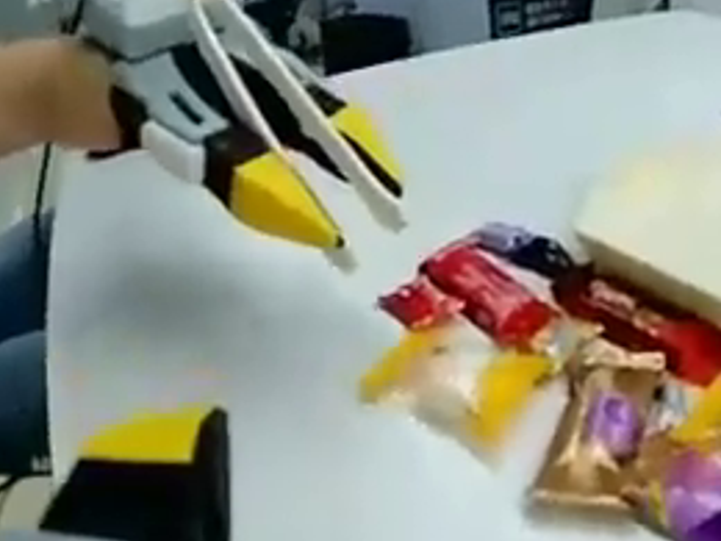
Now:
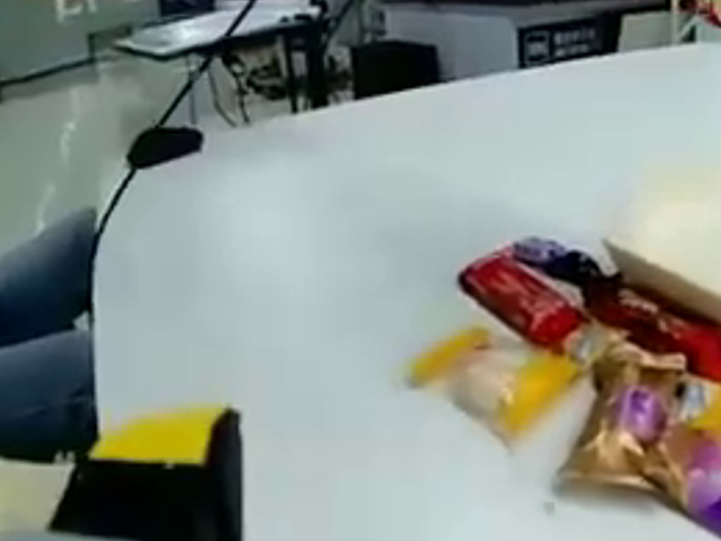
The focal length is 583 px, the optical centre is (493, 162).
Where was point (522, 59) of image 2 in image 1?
[494, 30]
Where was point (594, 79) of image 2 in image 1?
[566, 49]
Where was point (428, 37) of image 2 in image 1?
[398, 9]
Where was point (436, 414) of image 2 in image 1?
[400, 422]
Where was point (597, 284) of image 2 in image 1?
[567, 274]
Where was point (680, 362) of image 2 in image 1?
[659, 361]
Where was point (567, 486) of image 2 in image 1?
[537, 507]
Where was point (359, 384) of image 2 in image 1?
[317, 391]
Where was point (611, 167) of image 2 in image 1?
[583, 144]
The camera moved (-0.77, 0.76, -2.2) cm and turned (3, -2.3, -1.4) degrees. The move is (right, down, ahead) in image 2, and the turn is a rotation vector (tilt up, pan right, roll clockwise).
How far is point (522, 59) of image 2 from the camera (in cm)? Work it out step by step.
In image 1: (494, 30)
Lens distortion: small
Corrected for the turn = (494, 30) rotated by (-3, 2.3, 1.4) degrees = (520, 62)
Parallax in y = 62 - 59 = 3 px, too small to triangulate
Depth by eye ~ 234.1 cm
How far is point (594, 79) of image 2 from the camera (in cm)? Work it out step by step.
In image 1: (566, 49)
Lens distortion: small
Corrected for the turn = (566, 49) rotated by (-3, 2.3, 1.4) degrees = (592, 82)
Parallax in y = 82 - 79 = 3 px, too small to triangulate
Depth by eye ~ 88.5 cm
